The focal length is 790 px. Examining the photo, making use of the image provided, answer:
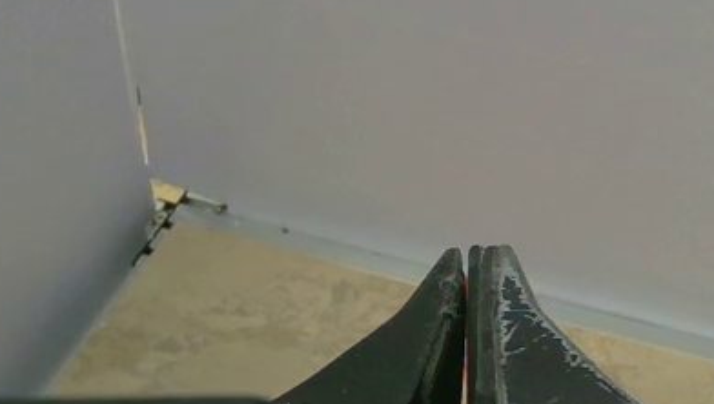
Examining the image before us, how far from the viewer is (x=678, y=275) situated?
22.09 inches

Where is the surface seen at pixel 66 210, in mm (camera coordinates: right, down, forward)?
(-192, 4, 584)

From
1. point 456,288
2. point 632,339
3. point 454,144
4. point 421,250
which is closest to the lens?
point 456,288

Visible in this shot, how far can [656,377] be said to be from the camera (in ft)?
1.85

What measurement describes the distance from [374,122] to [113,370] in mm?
237

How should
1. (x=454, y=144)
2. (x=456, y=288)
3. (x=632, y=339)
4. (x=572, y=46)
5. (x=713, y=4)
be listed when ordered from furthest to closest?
(x=632, y=339) → (x=454, y=144) → (x=572, y=46) → (x=713, y=4) → (x=456, y=288)

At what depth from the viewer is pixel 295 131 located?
23.46 inches

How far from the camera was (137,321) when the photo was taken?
23.61 inches

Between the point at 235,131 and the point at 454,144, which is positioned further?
the point at 235,131

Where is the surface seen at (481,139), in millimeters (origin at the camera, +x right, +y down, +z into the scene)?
(87, -43, 537)

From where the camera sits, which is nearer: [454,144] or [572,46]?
[572,46]

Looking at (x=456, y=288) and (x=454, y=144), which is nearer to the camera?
(x=456, y=288)

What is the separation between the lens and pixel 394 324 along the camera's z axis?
0.348 ft

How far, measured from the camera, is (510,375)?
86 millimetres

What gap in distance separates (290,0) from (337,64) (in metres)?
0.05

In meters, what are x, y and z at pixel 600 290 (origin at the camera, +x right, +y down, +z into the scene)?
(0.191, 0.071, 0.600)

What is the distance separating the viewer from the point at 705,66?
0.43 m

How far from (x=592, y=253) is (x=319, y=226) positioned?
0.730ft

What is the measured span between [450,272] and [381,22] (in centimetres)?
39.0

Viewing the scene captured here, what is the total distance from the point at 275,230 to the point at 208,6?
19.8 cm

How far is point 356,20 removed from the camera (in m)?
0.51

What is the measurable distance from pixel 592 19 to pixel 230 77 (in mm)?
266

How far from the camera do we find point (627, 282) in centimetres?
58.4
